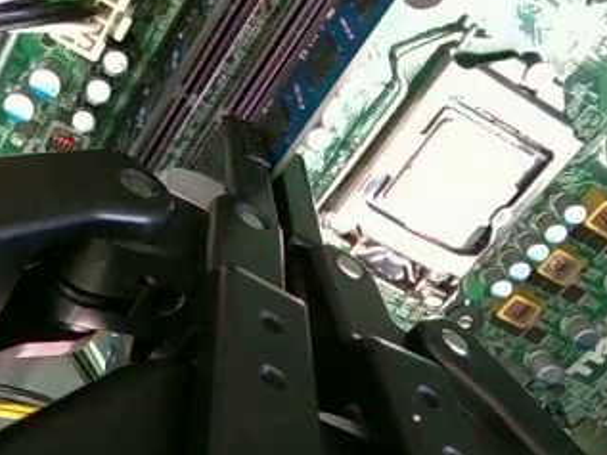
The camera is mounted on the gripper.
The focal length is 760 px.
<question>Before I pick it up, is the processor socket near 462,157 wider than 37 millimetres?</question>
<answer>yep</answer>
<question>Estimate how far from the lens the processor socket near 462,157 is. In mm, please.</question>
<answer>The camera is 199 millimetres from the processor socket near 462,157.</answer>
